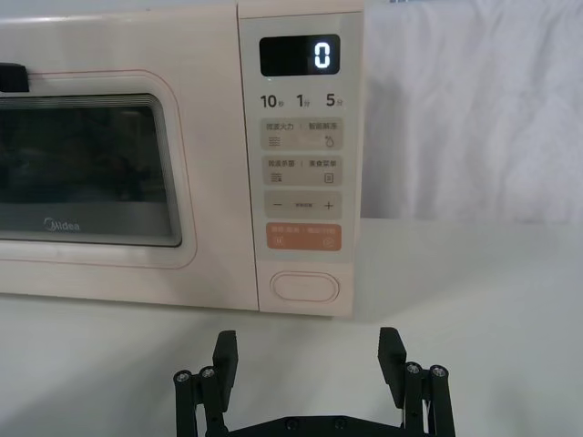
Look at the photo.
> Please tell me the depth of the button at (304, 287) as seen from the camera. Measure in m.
It's roughly 0.299 m from the lens.
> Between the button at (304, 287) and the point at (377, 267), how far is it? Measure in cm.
Approximately 14.1 cm.
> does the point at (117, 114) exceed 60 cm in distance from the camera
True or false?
false
